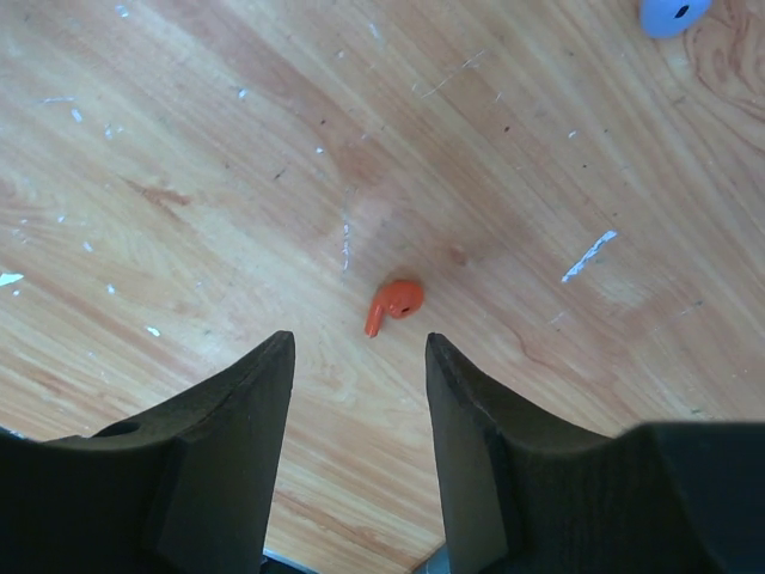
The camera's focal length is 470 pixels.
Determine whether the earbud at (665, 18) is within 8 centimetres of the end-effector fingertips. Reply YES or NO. NO.
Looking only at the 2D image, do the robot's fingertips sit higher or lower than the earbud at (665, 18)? Lower.
